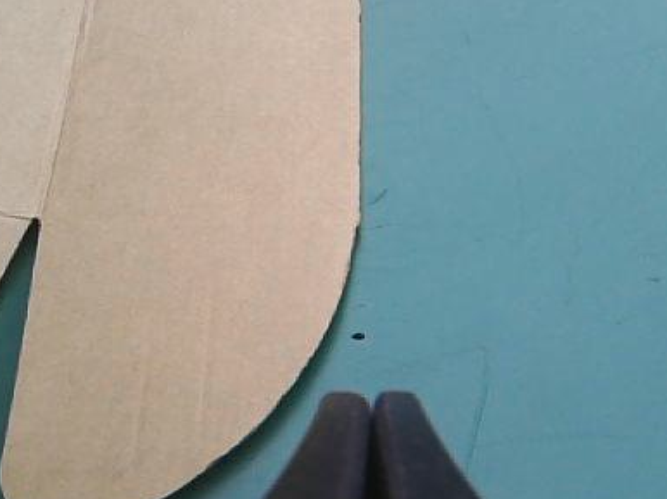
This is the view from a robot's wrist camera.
- Would you say the point at (187, 59) is behind the point at (85, 365), depth-wise, from the camera's view? Yes or no?
= yes
- Guess how far the point at (42, 88) is from the lens. In cm, please. No need to be exact. Leave out the unit.
= 27
- If I'm looking through this camera, how far away is the point at (285, 128)? In cm, please. No need to be exact. Leave out the unit.
= 27
- What's the depth to the point at (57, 85)? In cm, please. No need to be exact. Leave out the unit.
= 27
- Tell me how far it is between the point at (406, 492) and the point at (85, 365). In cm, please. No need to be exact. Leave out the unit.
= 16
- how far away is the point at (59, 208) from the camera in this shot
In cm, please. No need to be exact. Leave out the unit.
= 25
